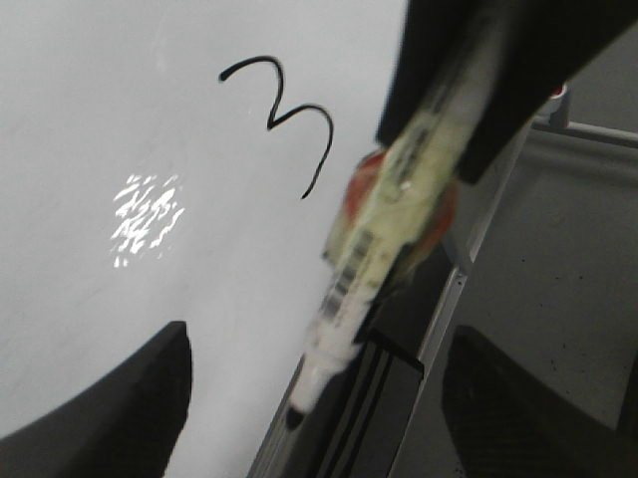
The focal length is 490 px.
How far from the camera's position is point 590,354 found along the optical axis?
963mm

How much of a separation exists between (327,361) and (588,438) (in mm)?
62

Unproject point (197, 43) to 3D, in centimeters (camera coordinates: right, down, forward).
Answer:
(-6.2, -9.0, 25.2)

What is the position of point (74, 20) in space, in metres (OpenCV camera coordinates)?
(-0.112, -0.091, 0.228)

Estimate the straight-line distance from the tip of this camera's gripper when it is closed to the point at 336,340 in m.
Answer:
0.008

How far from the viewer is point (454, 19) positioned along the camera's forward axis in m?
0.099

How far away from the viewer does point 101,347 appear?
0.758ft

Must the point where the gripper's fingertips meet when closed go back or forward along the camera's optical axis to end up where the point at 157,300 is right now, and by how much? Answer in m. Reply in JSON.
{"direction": "forward", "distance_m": 0.126}

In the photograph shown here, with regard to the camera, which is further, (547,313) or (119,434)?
(547,313)

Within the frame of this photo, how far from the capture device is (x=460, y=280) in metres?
0.682

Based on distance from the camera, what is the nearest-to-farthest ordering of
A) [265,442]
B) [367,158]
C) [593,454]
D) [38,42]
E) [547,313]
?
[593,454]
[367,158]
[38,42]
[265,442]
[547,313]

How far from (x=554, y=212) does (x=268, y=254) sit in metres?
0.999

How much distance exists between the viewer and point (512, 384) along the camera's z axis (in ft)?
0.287

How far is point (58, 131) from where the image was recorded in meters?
0.225

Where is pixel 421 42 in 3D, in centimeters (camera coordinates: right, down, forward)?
(2.1, -3.7, 10.3)

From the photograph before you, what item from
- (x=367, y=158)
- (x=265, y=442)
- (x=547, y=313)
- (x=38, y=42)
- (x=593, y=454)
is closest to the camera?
(x=593, y=454)

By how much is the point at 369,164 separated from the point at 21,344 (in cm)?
18.4

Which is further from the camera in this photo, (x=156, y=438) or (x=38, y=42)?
(x=38, y=42)

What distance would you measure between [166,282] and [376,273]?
0.514 feet

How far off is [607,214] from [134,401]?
1.170m

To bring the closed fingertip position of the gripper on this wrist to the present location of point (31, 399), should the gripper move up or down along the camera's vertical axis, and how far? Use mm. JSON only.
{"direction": "down", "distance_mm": 47}

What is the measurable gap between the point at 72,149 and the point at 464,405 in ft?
0.664

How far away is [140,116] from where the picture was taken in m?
0.240

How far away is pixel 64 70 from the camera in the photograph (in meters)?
0.226

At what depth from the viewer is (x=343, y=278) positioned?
0.395 ft

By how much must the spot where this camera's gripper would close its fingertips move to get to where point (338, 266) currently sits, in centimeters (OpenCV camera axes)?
(0.5, -2.1, 0.7)
